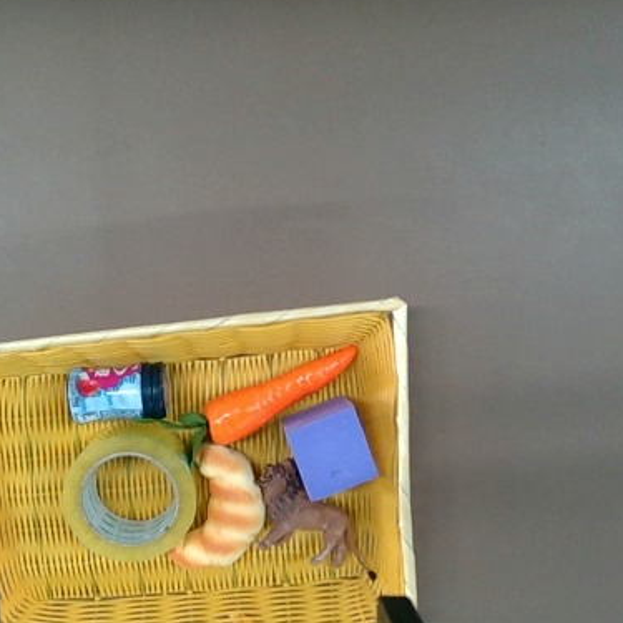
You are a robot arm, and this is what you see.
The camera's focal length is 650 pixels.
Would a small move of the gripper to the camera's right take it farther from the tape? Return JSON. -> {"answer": "yes"}
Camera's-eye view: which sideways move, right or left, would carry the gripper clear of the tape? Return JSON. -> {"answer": "right"}
